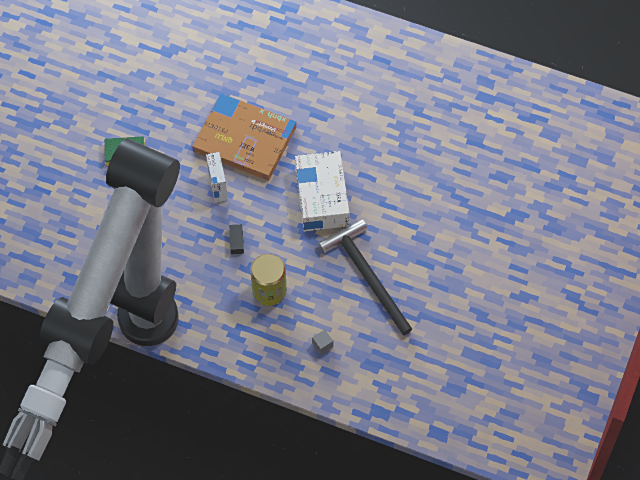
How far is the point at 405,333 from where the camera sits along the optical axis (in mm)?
3723

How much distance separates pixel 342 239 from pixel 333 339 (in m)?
0.227

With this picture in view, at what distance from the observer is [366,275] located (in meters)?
3.771

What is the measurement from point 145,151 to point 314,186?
615 millimetres

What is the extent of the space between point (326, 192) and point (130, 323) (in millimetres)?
509

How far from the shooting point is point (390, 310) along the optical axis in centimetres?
373.3

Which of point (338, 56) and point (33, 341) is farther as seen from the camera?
point (33, 341)

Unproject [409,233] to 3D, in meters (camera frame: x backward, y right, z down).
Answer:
(-3.841, 0.195, -0.014)

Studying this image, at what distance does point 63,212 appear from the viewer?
3.870m

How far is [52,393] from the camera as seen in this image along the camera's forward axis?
3314 mm

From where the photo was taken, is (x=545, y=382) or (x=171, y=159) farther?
(x=545, y=382)

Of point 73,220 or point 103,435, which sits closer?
point 73,220

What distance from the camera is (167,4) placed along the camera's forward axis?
13.493ft

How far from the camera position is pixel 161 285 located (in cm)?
358.7

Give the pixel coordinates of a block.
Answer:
(236, 239)

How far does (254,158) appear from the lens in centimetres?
389.8

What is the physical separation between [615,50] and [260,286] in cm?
158.0

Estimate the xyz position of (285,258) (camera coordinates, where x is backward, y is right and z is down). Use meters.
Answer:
(-3.816, -0.075, 0.040)
